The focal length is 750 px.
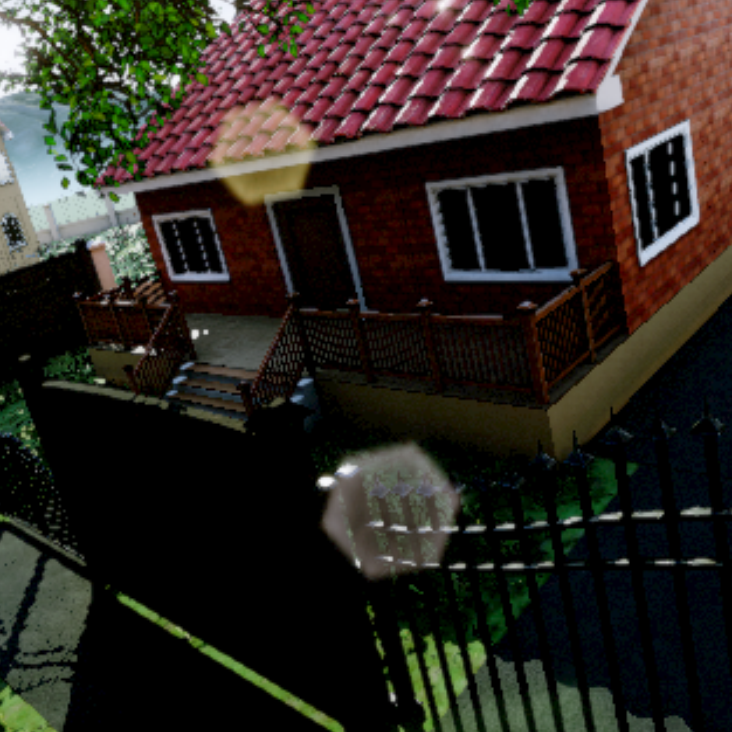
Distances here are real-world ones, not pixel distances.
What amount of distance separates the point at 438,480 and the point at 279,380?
3042 mm

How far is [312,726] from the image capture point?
19.1 feet

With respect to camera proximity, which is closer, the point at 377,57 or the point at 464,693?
the point at 464,693

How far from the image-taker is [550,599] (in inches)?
253

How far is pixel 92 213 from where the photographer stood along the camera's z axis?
63.0 meters

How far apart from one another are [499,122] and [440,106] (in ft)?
2.70

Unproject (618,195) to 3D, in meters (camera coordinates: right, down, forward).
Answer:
(2.89, -2.01, 8.72)

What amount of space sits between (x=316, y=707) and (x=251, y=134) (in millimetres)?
8659

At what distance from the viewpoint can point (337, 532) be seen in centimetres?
488

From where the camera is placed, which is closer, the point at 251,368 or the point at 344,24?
the point at 251,368

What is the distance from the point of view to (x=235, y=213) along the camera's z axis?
13.0 m

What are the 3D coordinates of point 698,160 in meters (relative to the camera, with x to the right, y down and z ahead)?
(4.54, -2.88, 10.43)

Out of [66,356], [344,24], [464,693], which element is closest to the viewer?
[464,693]

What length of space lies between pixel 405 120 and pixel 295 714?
6.55m

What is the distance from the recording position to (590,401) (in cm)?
853

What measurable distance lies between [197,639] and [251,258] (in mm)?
7678

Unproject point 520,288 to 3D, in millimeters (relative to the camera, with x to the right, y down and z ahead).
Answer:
(1980, -1045, 9851)

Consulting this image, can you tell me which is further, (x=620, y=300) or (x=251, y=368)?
(x=251, y=368)

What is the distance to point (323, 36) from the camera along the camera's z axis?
1259 centimetres

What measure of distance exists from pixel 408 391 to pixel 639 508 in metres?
2.91

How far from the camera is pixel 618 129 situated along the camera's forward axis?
8622 mm

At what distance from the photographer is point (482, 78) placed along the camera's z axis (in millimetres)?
8646

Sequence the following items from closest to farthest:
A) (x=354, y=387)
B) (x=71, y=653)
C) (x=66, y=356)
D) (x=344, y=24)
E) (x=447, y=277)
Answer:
(x=71, y=653), (x=354, y=387), (x=447, y=277), (x=344, y=24), (x=66, y=356)
